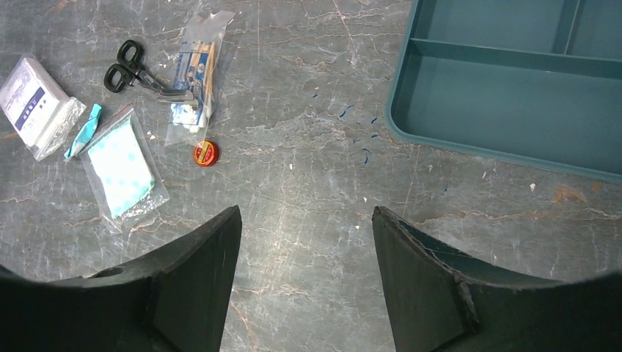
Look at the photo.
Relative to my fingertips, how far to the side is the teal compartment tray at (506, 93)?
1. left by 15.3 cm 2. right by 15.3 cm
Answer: 2. right by 15.3 cm
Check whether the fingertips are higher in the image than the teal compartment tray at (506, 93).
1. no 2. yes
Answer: 1. no
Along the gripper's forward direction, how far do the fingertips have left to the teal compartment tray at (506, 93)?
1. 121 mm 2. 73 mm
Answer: 1. 121 mm
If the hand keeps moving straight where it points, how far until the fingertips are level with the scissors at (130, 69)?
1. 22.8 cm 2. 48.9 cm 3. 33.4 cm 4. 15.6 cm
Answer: 1. 22.8 cm
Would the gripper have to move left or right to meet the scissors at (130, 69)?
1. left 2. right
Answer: 1. left
